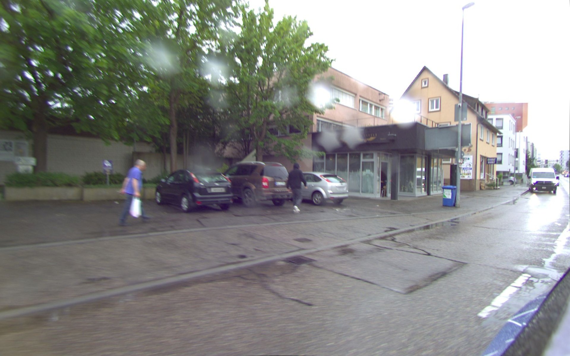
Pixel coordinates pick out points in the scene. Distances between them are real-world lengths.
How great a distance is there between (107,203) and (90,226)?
4742mm

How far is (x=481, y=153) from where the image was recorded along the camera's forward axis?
29564 mm

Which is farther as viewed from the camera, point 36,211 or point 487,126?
point 487,126

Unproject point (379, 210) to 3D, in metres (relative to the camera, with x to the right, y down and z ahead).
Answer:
(4.13, 1.44, 12.33)

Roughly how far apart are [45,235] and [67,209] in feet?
13.3

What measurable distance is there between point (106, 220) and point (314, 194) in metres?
8.38

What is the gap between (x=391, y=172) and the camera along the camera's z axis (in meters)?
19.9

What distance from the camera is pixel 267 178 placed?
11188mm

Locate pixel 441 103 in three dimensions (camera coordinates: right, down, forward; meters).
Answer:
(16.56, -7.07, 30.53)

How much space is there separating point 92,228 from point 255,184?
5696mm

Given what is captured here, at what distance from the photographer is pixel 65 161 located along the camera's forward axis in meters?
16.6

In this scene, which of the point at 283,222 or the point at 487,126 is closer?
the point at 283,222

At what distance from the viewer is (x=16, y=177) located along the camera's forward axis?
10.7 meters

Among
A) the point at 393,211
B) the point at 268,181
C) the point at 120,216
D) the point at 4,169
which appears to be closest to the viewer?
the point at 120,216

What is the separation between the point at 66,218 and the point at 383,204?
12.7m

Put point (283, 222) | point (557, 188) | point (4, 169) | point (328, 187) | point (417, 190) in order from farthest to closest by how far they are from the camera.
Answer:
point (557, 188)
point (417, 190)
point (4, 169)
point (328, 187)
point (283, 222)

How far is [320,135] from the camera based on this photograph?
2098cm

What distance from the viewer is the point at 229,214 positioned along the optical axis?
9.84 metres

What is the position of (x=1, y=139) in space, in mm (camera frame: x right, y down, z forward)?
(-13902, -1687, 14631)

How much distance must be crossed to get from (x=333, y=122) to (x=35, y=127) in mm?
18985

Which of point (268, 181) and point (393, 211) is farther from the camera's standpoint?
point (393, 211)

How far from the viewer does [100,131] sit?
11.9 metres

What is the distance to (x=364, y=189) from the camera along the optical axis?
754 inches
